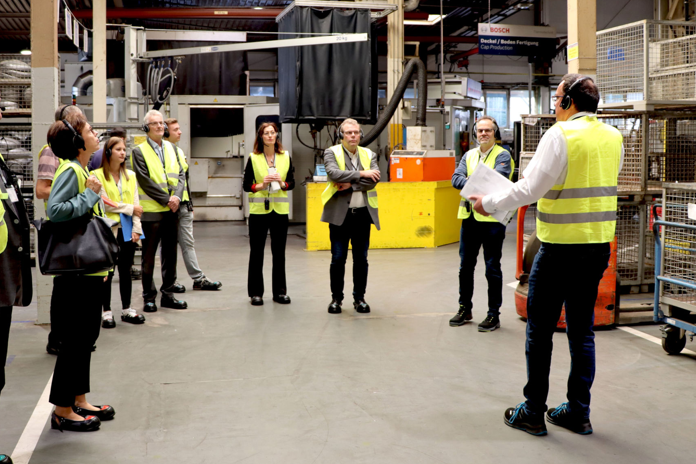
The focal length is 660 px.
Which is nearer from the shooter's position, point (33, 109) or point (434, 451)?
point (434, 451)

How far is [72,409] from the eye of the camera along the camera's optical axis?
3.66 metres

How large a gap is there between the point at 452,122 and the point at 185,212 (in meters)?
11.6

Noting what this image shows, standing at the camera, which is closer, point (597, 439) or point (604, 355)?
point (597, 439)

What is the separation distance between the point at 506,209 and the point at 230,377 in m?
2.22

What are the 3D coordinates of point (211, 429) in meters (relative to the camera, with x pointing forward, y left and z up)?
(3.68, 0.76, -1.09)

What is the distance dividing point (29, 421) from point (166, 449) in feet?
3.15

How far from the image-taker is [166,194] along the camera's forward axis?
621 cm

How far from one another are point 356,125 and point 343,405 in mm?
3045

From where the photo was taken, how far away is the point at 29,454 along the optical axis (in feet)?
11.0

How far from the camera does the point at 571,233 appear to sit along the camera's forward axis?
355 centimetres

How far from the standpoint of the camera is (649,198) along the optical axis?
6482mm

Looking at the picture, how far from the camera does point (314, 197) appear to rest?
35.3 feet

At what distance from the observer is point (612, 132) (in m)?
3.63

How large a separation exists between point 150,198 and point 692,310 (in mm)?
4627

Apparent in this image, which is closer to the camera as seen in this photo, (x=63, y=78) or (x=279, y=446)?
(x=279, y=446)

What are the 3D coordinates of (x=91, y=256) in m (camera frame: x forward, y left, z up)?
(3.41, 1.35, -0.13)

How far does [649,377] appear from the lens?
4.78 meters

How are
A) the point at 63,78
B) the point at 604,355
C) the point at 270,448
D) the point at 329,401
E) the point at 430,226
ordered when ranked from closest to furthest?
1. the point at 270,448
2. the point at 329,401
3. the point at 604,355
4. the point at 430,226
5. the point at 63,78

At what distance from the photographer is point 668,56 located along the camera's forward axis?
6.91m

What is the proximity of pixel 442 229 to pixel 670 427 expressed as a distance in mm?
7430

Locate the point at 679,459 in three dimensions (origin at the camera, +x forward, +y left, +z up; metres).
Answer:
(3.50, -1.64, -1.12)

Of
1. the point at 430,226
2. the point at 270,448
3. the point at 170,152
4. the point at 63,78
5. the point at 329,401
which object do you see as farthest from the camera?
the point at 63,78
